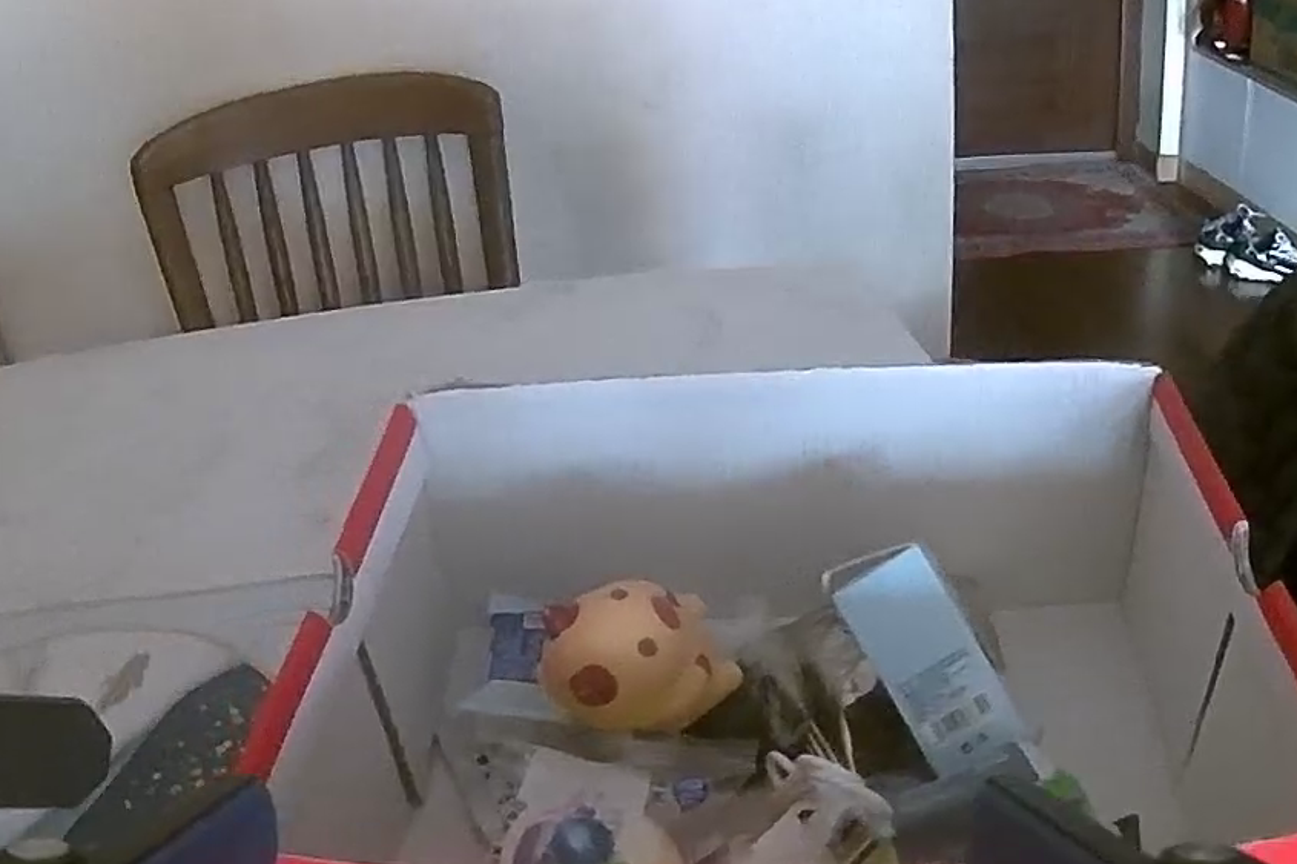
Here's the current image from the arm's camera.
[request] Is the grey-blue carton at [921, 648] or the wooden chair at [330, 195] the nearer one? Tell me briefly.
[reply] That would be the grey-blue carton.
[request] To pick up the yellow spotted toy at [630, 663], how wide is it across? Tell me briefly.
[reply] I'd say 53 mm.
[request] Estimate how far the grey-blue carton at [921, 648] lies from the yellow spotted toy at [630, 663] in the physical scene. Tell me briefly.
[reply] Just about 89 mm.
